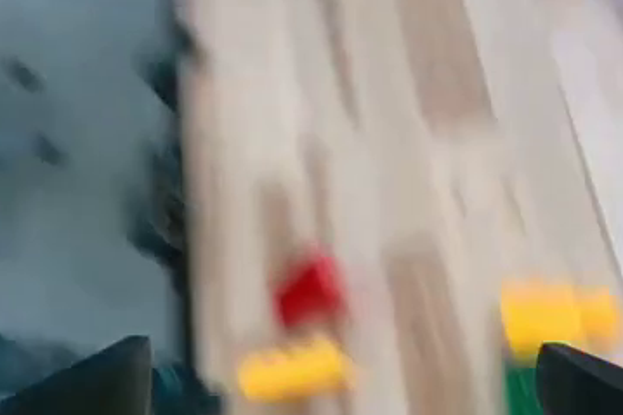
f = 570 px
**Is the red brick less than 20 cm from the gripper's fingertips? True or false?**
False

